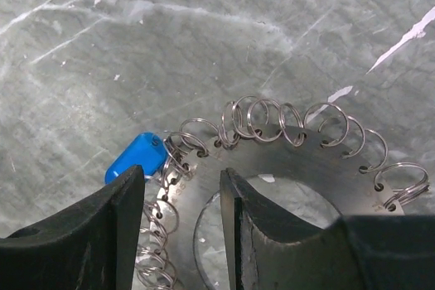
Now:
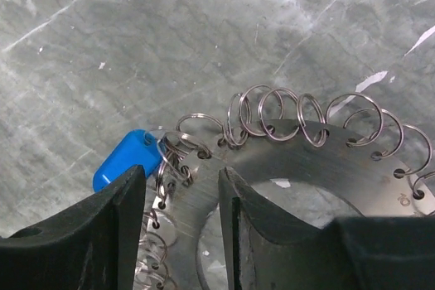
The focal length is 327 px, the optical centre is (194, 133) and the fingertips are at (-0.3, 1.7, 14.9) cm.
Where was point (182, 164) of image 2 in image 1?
[183, 162]
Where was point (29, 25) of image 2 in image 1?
[55, 42]
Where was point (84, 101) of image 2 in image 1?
[99, 107]
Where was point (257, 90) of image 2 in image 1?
[247, 100]
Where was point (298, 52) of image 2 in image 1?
[281, 69]
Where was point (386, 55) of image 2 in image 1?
[351, 73]
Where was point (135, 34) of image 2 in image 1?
[146, 51]
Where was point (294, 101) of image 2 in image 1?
[277, 109]
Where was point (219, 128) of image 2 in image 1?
[215, 131]
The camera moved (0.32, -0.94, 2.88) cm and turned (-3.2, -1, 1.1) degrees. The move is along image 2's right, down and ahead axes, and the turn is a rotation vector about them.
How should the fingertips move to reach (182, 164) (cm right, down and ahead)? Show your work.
Same point in image 1: (183, 162)
Lens distortion: small
Corrected for the turn = (183, 162) rotated by (3.2, 1, -1.1) degrees = (189, 144)
Shift in y = 144 - 164 = -20 px
Pixels from centre = 144 - 133 = 11 px
Depth = (focal length * move down - pixels from centre * move ahead) / shift = (327 * (-0.94) - 11 * 2.88) / (-20) = (-307.38 - 31.68) / (-20) = -339.06 / (-20) = 17.0 cm
Right of the camera = (x - centre x) * depth / focal length = (182 - 194) * 17.0 / 327 = -0.6 cm
Down from the camera = (y - centre y) * depth / focal length = (164 - 133) * 17.0 / 327 = 1.6 cm
From the fingertips = (right, down, depth) - fingertips = (-0.6, 1.6, 17.0) - (-0.3, 1.7, 14.9) = (-0.3, -0.1, 2.1) cm
Between the fingers? maybe
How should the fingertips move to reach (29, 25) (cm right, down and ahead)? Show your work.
Same point in image 1: (55, 42)
Lens distortion: small
Corrected for the turn = (55, 42) rotated by (3.2, 1, -1.1) degrees = (57, 25)
Shift in x = 57 - 29 = 28 px
Pixels from centre = 57 - 194 = -137 px
Depth = (focal length * move right - pixels from centre * move ahead) / shift = (327 * 0.32 - (-137) * 2.88) / 28 = (104.64 - (-394.56)) / 28 = 499.2 / 28 = 17.8 cm
Right of the camera = (x - centre x) * depth / focal length = (29 - 194) * 17.8 / 327 = -9.0 cm
Down from the camera = (y - centre y) * depth / focal length = (25 - 133) * 17.8 / 327 = -5.9 cm
From the fingertips = (right, down, depth) - fingertips = (-9.0, -5.9, 17.8) - (-0.3, 1.7, 14.9) = (-8.7, -7.6, 2.9) cm
Between the fingers? no
